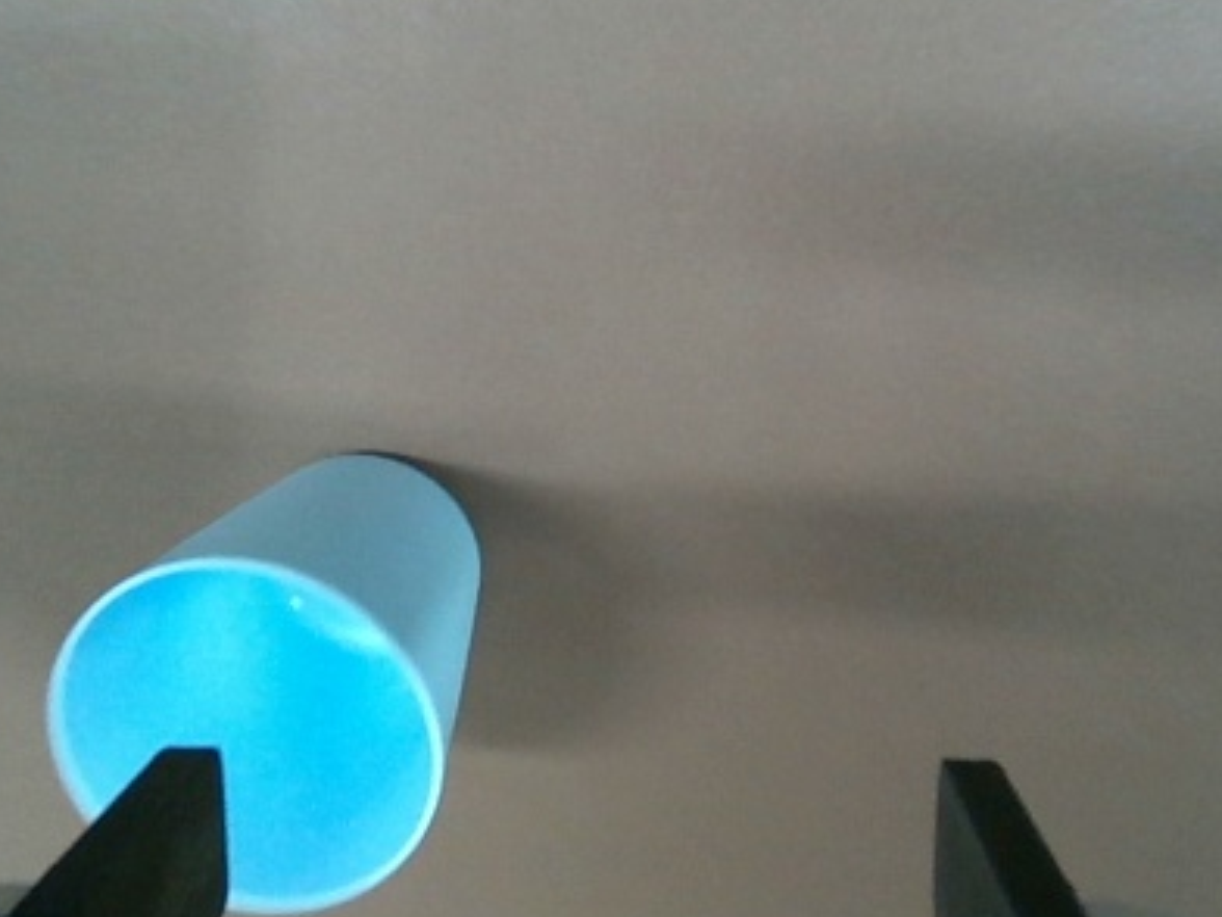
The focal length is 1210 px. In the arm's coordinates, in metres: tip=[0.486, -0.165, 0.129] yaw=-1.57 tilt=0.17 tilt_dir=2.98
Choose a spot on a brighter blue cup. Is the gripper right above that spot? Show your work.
Brighter blue cup: pixel (297, 634)
Spot straight below the gripper: (630, 479)
Gap right in the image ~ -0.084 m
Gap up in the image ~ -0.038 m
Image right, in the arm's axes = (cos(yaw), sin(yaw)) = (cos(-1.57), sin(-1.57)) = (0.001, -1.000)
Image up, in the arm's axes = (-sin(yaw), cos(yaw)) = (1.000, 0.001)
Move = gap right * image right + gap up * image up = -0.084 * (0.001, -1.000) + (-0.038) * (1.000, 0.001) = (-0.038, 0.084) m
Target = tip + move = (0.486, -0.165) + (-0.038, 0.084) = (0.448, -0.081) m
Length of the move = sqrt((-0.038)**2 + 0.084**2) = 0.092 m
Lined up (within 0.02 m)? 0.092 >= 0.02, so no
